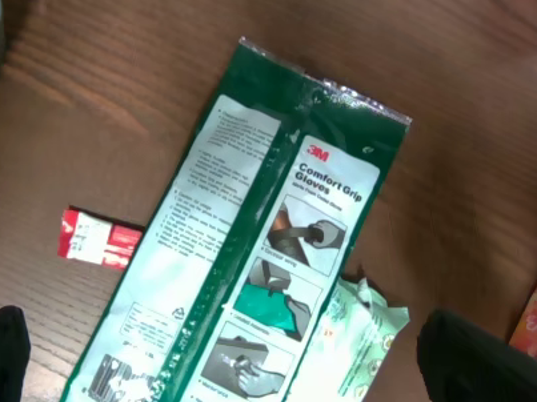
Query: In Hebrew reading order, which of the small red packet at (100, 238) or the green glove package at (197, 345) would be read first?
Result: the green glove package
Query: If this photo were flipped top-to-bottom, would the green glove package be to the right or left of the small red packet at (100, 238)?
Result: right
